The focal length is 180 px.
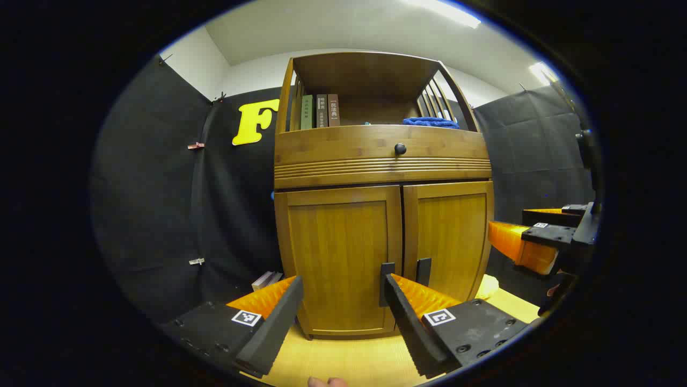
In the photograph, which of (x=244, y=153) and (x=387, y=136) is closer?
(x=387, y=136)

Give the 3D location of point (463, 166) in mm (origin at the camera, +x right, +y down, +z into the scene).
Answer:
(296, -84, 338)

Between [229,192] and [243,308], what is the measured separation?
869 mm

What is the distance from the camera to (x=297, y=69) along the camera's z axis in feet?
1.569

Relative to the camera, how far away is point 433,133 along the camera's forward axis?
1.149 ft

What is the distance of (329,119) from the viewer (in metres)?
0.584

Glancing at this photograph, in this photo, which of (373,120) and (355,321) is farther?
(373,120)

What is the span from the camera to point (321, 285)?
365 millimetres

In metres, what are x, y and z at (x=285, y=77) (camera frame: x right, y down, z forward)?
(-0.182, -0.440, 0.402)

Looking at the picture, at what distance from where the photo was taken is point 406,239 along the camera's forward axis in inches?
13.82

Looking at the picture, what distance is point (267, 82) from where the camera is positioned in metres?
0.827

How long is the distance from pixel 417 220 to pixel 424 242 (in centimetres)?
6.2

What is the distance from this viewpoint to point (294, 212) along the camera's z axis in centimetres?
36.3

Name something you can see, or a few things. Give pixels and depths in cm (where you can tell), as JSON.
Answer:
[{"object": "folded blue towel", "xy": [430, 122], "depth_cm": 42.6}, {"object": "pale wooden tabletop", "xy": [348, 360]}, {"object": "round black knob", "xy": [400, 149], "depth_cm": 33.4}]

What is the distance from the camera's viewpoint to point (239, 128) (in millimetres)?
774

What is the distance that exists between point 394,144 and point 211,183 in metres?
0.915

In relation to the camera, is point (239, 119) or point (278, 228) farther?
point (239, 119)

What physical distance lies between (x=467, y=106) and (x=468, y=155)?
0.190m
